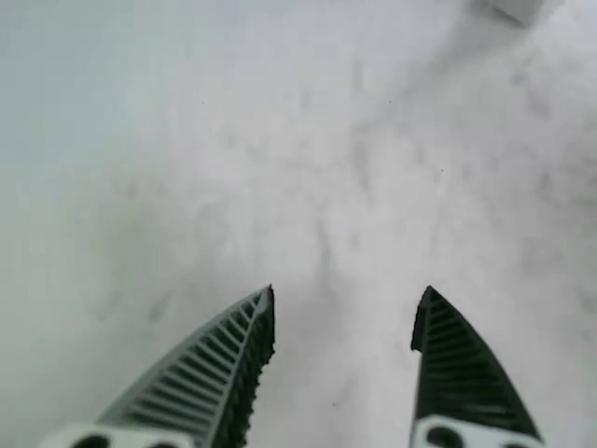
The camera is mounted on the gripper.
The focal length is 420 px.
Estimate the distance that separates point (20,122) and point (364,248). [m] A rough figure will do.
About 0.21 m.
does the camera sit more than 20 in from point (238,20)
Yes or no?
No.
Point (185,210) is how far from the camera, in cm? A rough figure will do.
About 19 cm.
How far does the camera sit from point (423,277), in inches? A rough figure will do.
About 6 in.
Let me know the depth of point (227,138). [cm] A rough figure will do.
About 20 cm.
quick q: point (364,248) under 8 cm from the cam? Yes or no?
No.
